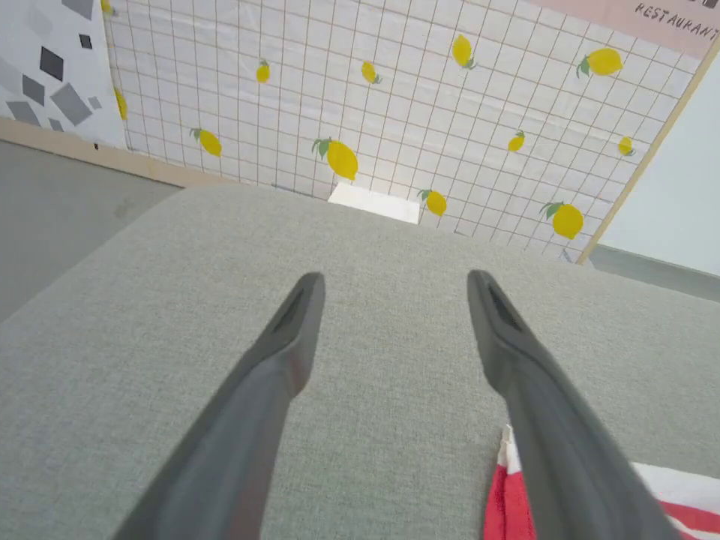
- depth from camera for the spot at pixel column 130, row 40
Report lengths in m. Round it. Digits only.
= 0.76
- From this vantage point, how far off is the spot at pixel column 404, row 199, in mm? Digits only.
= 867
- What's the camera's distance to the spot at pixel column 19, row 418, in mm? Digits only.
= 201
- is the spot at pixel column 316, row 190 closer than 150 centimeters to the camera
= Yes
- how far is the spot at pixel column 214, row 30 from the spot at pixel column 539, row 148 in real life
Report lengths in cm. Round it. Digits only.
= 69
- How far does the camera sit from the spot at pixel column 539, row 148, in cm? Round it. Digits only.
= 74
